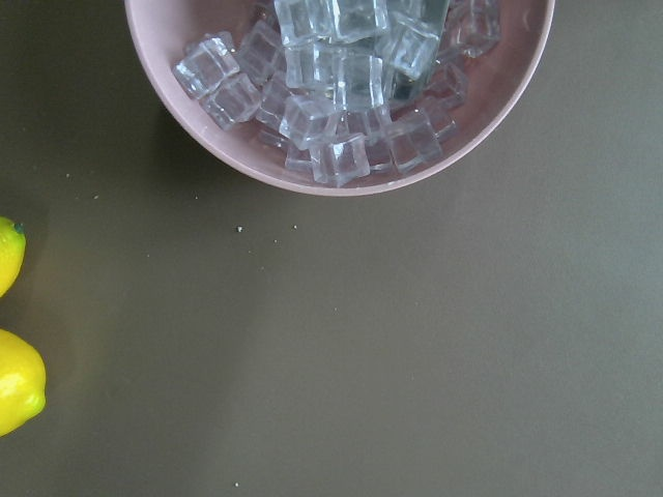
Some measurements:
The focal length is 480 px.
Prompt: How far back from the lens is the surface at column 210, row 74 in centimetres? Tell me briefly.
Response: Around 25.3 centimetres.

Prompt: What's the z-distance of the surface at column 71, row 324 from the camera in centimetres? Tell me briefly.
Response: 32.8 centimetres, roughly.

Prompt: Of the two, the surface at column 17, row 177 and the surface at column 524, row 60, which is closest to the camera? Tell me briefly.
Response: The surface at column 524, row 60 is in front.

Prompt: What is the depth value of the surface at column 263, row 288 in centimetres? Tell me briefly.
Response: Estimated at 32.6 centimetres.

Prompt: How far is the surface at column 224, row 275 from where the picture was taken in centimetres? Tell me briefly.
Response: Approximately 32.6 centimetres.

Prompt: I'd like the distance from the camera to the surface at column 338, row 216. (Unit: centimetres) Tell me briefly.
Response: I'd say 32.3 centimetres.

